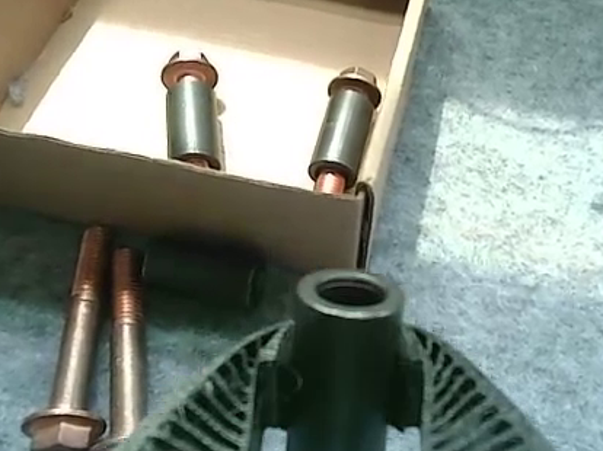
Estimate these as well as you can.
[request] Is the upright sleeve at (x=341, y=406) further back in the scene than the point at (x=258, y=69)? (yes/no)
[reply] No.
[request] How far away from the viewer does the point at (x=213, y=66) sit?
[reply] 10.0 inches from the camera.
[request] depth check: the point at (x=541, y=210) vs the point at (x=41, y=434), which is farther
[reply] It would be the point at (x=541, y=210).
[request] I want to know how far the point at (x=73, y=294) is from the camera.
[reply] 8.3 inches.
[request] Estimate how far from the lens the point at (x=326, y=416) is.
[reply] About 4.5 inches from the camera.
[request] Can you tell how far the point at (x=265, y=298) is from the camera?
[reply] Approximately 8.5 inches.
